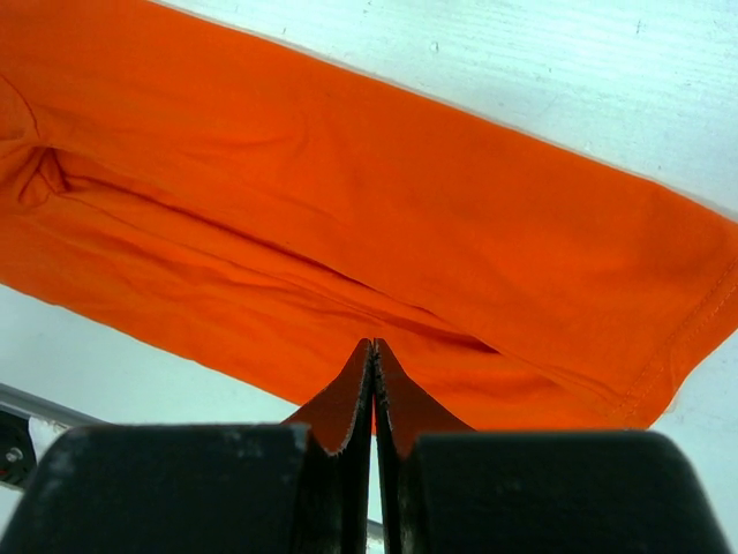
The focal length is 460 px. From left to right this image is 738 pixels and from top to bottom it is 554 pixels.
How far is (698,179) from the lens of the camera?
21.0 cm

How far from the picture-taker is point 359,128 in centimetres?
23.5

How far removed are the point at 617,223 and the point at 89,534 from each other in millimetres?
239

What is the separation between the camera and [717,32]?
0.615 feet

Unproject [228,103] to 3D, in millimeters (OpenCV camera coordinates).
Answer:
(-82, -99, 246)

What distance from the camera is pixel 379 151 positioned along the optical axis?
9.32 inches

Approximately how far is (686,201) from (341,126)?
0.171m

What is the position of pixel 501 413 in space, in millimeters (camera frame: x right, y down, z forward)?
(75, 79, 277)

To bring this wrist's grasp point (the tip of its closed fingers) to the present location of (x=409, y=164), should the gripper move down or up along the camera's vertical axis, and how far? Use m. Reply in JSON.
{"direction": "up", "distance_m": 0.080}

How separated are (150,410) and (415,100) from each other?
1.045 ft

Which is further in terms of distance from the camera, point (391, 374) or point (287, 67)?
point (287, 67)

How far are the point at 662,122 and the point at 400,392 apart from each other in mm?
190

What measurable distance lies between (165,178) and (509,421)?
0.838ft

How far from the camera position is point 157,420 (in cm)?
37.3

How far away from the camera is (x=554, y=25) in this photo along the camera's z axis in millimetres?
200

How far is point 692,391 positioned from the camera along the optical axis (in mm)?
250

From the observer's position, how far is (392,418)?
0.279 ft

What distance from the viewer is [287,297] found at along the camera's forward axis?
0.278 meters

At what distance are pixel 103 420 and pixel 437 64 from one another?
392 millimetres

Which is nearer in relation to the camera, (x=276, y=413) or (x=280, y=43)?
(x=280, y=43)

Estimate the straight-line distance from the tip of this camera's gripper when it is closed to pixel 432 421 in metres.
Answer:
0.067

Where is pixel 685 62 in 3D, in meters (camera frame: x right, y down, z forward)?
(0.133, -0.096, 0.194)

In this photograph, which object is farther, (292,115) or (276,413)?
(276,413)

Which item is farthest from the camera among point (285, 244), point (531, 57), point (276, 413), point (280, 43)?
point (276, 413)

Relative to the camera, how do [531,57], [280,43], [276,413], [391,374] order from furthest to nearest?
[276,413], [280,43], [531,57], [391,374]

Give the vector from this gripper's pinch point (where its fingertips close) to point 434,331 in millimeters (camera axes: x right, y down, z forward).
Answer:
(34, 10, 119)

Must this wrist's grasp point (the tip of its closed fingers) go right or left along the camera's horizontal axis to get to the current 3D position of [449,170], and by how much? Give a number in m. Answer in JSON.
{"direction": "right", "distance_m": 0.038}
